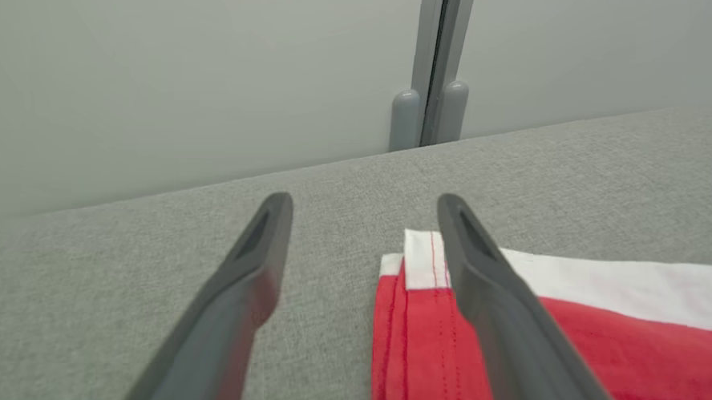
pixel x=406, y=70 camera distance: 49cm
range pixel x=709, y=222 to pixel x=399, y=229: 17cm
pixel x=709, y=222 depth (from camera): 20cm
Euclidean pixel x=167, y=51–pixel x=239, y=142: 14cm
lens-to-pixel x=167, y=51 distance: 41cm
camera-to-pixel x=239, y=142 distance: 51cm
pixel x=25, y=64 camera distance: 39cm
